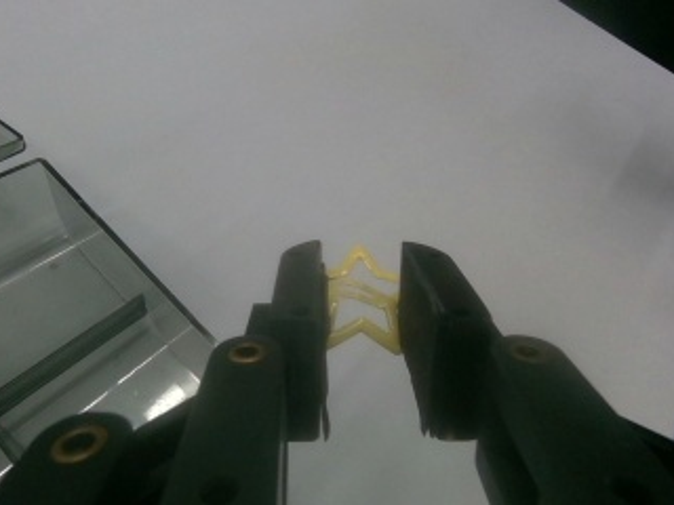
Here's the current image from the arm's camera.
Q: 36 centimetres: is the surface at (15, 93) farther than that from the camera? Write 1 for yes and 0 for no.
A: 0
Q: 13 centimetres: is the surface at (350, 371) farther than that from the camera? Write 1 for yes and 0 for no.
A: 1
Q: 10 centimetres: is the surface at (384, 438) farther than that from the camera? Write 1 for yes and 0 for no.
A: 1
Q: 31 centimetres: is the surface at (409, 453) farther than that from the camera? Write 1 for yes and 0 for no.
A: 0
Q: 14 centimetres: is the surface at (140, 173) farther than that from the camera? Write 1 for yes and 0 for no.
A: 1
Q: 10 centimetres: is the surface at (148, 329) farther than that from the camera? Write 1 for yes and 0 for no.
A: 1
